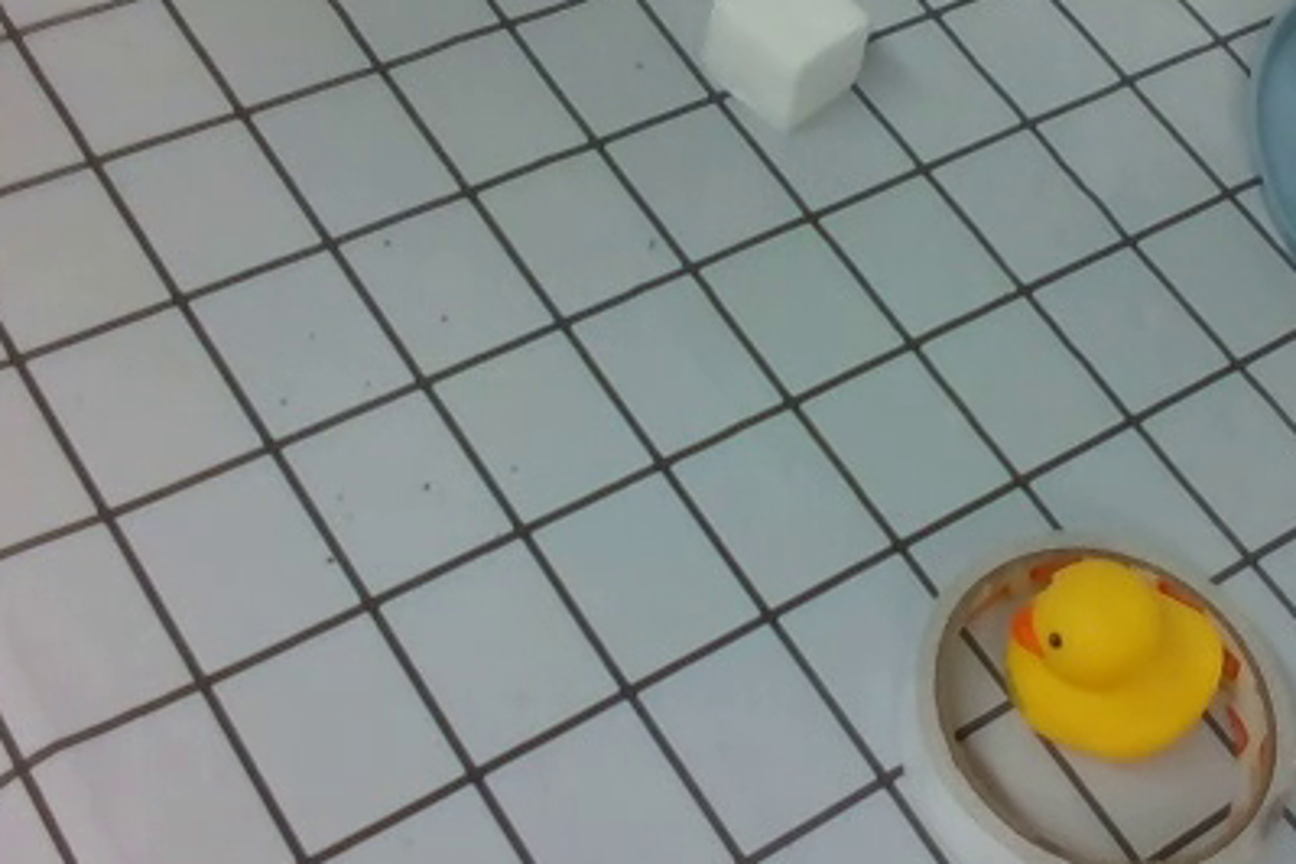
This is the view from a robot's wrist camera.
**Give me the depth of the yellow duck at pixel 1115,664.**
about 44.3 cm

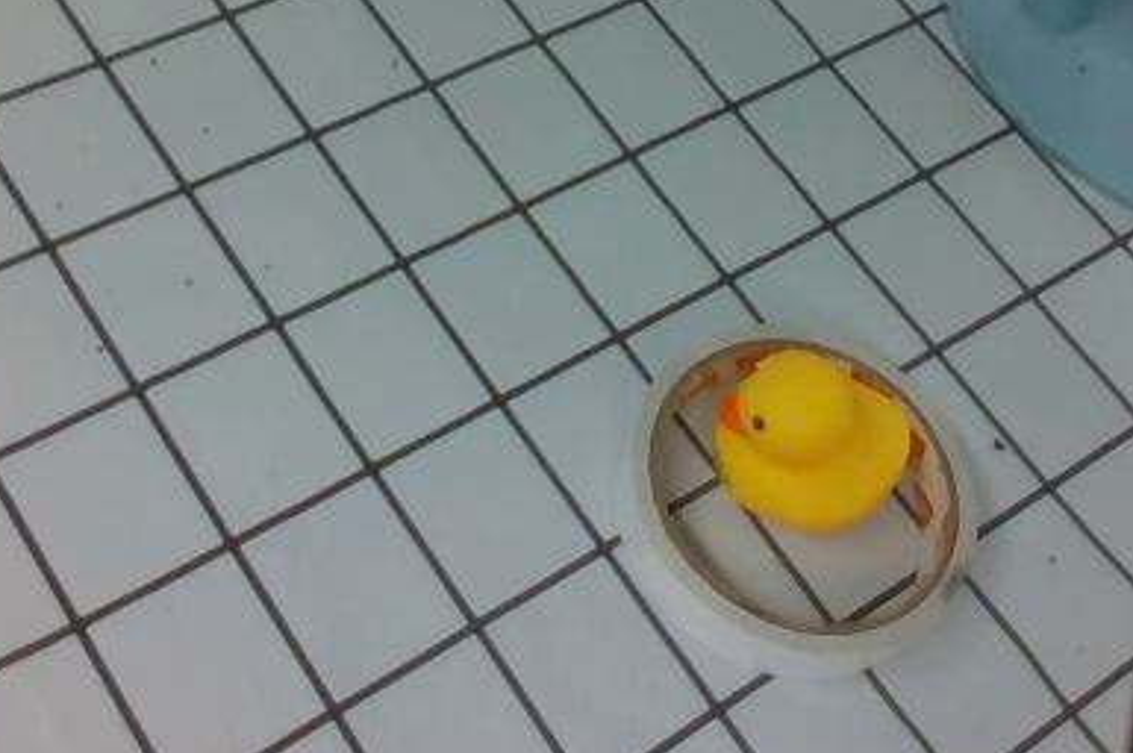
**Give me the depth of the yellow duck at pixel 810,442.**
about 44.2 cm

